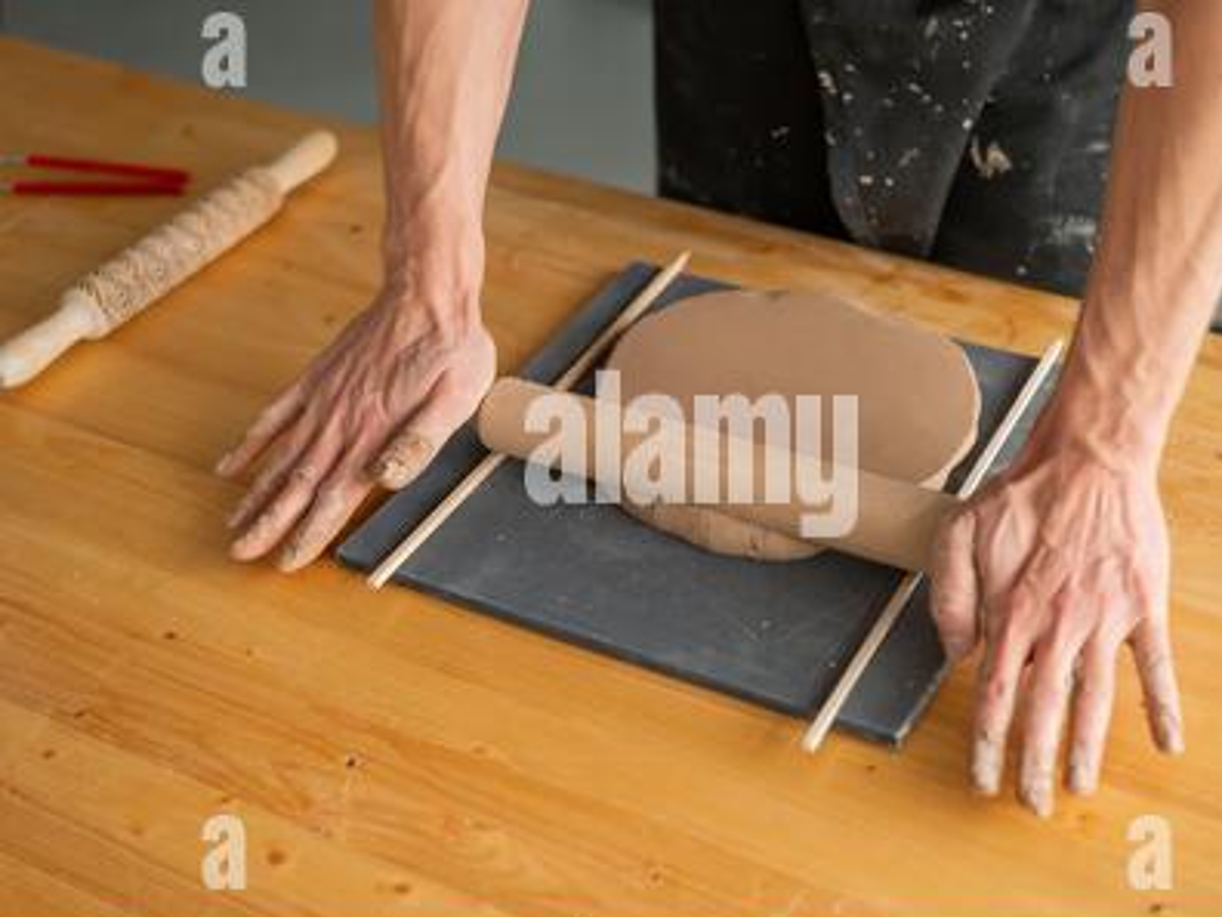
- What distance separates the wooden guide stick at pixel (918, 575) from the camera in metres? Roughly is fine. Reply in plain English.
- From the lens, the wooden guide stick at pixel (918, 575) is about 1.4 m away.
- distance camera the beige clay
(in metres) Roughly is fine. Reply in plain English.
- Seen from the camera, the beige clay lies at a depth of 1.5 m.
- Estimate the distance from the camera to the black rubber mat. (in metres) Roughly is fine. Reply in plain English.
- The estimated depth of the black rubber mat from the camera is 1.4 m.
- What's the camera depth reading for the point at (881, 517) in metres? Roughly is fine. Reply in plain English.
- The depth of the point at (881, 517) is 1.4 m.
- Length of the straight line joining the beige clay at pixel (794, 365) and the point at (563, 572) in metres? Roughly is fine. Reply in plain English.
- Going straight from the beige clay at pixel (794, 365) to the point at (563, 572) covers 0.2 m.
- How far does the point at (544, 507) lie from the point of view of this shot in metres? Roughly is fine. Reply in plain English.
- Along the camera's viewing axis, the point at (544, 507) is 1.5 m out.
